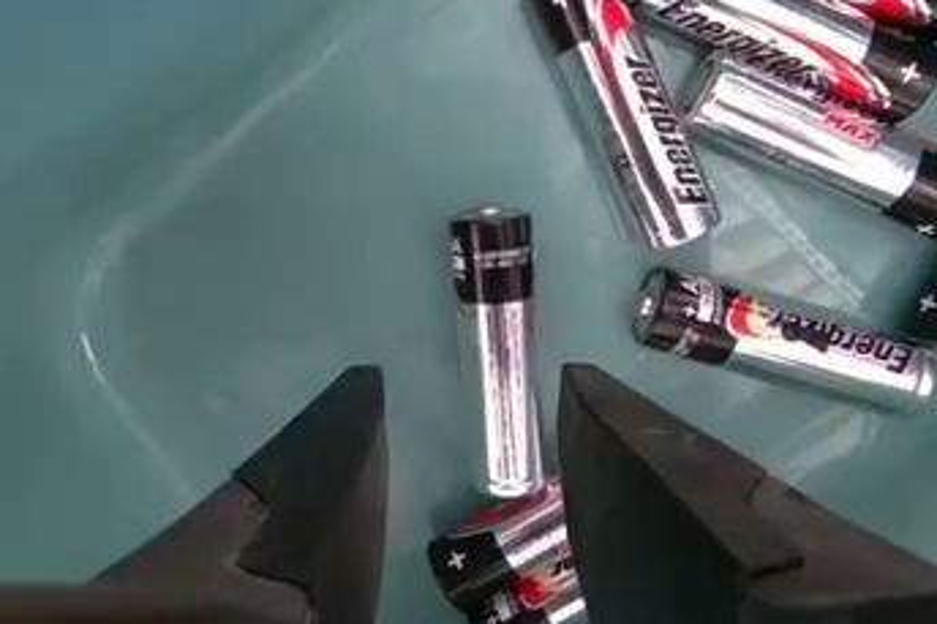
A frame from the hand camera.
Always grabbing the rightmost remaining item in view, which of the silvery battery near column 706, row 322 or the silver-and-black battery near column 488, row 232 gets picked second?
the silver-and-black battery
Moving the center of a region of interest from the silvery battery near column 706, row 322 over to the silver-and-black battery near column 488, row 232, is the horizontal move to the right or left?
left
